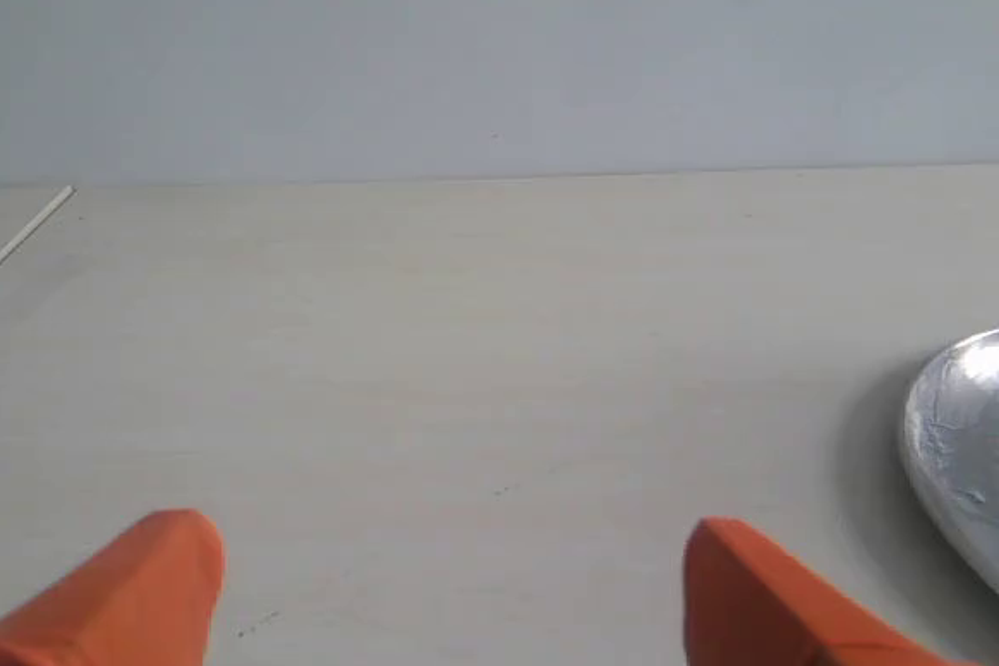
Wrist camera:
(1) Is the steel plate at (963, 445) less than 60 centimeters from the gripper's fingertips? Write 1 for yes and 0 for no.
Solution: 1
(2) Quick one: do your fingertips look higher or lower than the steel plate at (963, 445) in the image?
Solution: lower
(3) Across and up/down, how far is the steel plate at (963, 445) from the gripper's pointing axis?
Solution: right: 22.0 centimeters and down: 9.4 centimeters
